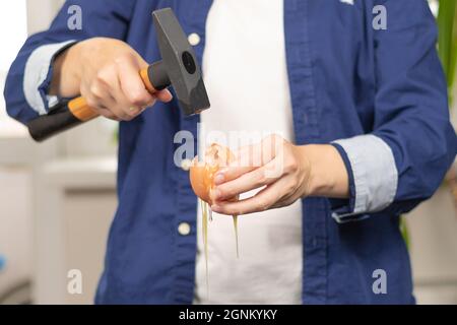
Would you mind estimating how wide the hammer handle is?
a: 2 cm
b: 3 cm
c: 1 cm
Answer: b
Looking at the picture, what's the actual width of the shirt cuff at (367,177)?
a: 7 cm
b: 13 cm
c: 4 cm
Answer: a
